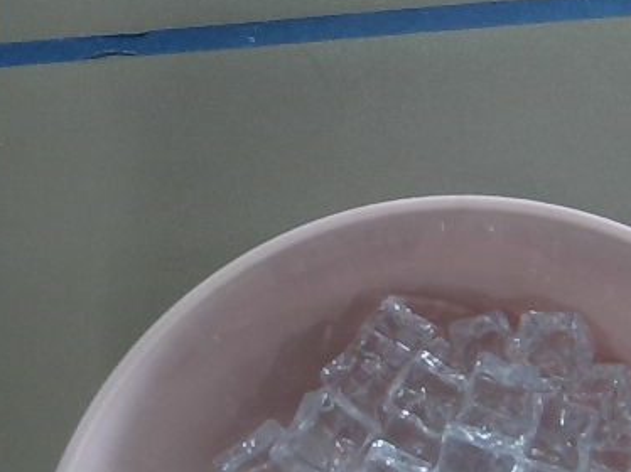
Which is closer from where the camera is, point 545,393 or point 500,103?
point 545,393

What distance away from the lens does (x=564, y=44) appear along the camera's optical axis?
0.295m

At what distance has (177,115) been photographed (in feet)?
1.002

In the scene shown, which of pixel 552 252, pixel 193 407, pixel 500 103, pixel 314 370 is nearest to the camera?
pixel 552 252

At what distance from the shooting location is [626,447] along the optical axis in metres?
0.231

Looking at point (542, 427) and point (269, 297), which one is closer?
point (269, 297)

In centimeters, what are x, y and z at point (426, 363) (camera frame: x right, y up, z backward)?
(3.4, -3.9, -23.6)

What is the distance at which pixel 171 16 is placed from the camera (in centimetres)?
31.3

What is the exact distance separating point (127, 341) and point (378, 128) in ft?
0.405

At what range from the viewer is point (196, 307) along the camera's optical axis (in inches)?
7.48

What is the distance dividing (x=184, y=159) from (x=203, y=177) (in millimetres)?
11

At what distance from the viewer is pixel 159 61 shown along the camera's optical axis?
1.017 feet

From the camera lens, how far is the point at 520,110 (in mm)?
292

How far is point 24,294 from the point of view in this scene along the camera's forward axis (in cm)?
29.8

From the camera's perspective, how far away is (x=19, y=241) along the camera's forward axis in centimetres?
30.2

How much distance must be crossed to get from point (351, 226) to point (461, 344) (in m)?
0.071

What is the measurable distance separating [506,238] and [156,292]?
0.146 metres

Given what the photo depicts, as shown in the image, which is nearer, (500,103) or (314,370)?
(314,370)

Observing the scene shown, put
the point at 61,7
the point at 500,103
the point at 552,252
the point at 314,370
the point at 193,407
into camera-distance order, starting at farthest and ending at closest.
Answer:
the point at 61,7 → the point at 500,103 → the point at 314,370 → the point at 193,407 → the point at 552,252

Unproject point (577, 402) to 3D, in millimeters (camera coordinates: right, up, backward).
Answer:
(78, -50, -230)

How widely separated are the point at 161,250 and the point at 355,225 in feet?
0.417

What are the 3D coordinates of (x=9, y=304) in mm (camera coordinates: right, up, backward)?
(-116, -26, -298)
